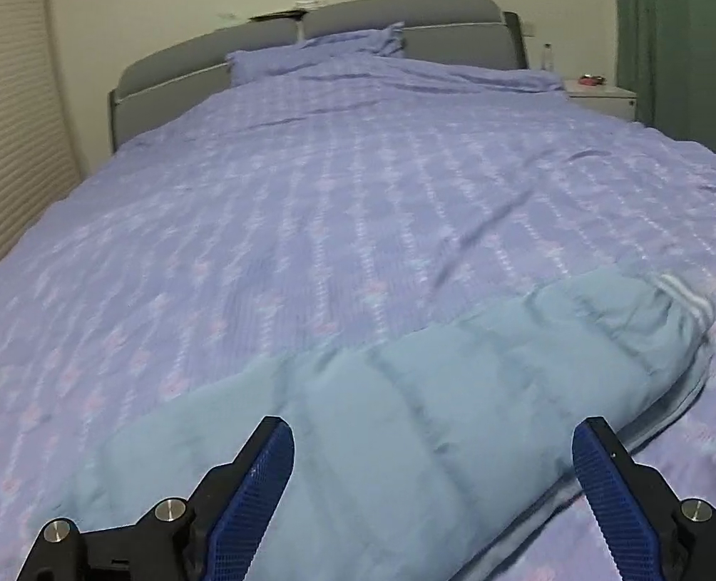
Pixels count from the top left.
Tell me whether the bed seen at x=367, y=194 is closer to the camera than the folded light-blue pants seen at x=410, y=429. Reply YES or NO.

NO

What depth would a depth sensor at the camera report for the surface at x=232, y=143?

The surface at x=232, y=143 sits about 104.5 centimetres away.

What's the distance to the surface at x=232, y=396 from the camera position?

The camera is 25.6 centimetres from the surface at x=232, y=396.

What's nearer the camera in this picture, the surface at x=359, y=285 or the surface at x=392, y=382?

I'd say the surface at x=392, y=382.

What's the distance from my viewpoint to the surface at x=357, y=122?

Roughly 100.8 centimetres from the viewpoint.

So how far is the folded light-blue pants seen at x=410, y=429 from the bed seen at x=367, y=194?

Best guess: 43.8 centimetres.

